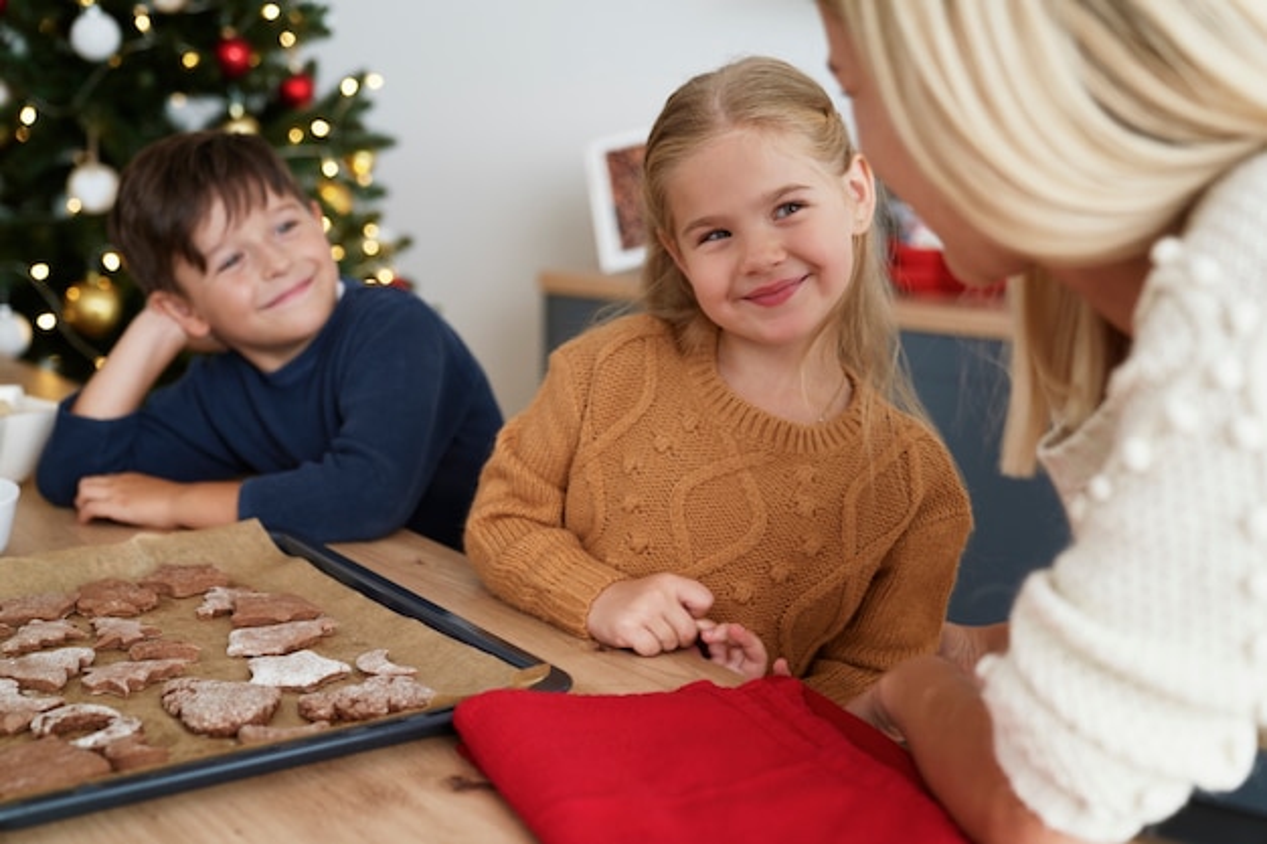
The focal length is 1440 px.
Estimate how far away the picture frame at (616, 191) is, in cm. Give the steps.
Edge pixels: (617, 134), (615, 274)
Physical span ~ 35.2 cm
Span in pixels = sqrt((617 - 615)**2 + (274 - 134)**2) = 140 px
Distance from the camera = focal length * physical span / span in pixels = 1440 * 35.2 / 140 = 362.1 cm
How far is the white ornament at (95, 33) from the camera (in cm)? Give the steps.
Edge pixels: (74, 19), (116, 52)
Physical span ~ 10.9 cm
Span in pixels = sqrt((116 - 74)**2 + (52 - 19)**2) = 53 px
Distance from the camera = focal length * physical span / span in pixels = 1440 * 10.9 / 53 = 296.2 cm
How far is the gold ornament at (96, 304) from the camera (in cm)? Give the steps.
Edge pixels: (91, 272), (91, 337)
Physical span ~ 14.2 cm
Span in pixels = 337 - 272 = 65 px
Distance from the camera = focal length * physical span / span in pixels = 1440 * 14.2 / 65 = 314.6 cm
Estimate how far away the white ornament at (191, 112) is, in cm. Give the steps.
Edge pixels: (164, 105), (224, 111)
Physical span ~ 13.8 cm
Span in pixels = sqrt((224 - 164)**2 + (111 - 105)**2) = 60 px
Distance from the camera = focal length * physical span / span in pixels = 1440 * 13.8 / 60 = 331.2 cm
